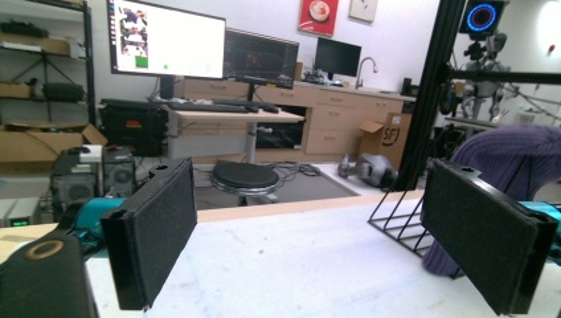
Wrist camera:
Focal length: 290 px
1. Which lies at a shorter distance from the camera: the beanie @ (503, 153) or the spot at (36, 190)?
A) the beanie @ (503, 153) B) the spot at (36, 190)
A)
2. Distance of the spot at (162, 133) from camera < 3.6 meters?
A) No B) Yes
B)
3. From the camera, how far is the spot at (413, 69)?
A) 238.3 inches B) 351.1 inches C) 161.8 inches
C)
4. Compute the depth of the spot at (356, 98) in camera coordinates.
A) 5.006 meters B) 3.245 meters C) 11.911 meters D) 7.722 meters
B)
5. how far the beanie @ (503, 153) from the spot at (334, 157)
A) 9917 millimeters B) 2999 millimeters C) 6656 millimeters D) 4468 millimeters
B)
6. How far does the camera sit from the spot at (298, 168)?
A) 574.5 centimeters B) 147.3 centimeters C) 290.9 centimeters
C)
